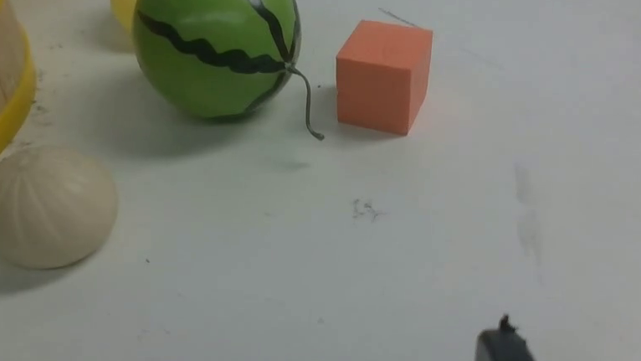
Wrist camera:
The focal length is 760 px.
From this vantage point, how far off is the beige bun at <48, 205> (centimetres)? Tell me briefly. The beige bun at <48, 205> sits 27.7 cm from the camera.
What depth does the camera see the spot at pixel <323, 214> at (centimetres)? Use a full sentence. Looking through the camera, the spot at pixel <323, 214> is about 31.1 cm away.
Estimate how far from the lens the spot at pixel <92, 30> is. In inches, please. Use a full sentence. The spot at pixel <92, 30> lies at roughly 16.0 in from the camera.
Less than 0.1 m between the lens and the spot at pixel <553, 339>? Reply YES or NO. NO.
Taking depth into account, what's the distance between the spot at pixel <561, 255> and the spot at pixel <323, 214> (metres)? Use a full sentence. The direct distance between the spot at pixel <561, 255> and the spot at pixel <323, 214> works out to 0.094 m.
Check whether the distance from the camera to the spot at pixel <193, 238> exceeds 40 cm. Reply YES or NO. NO.
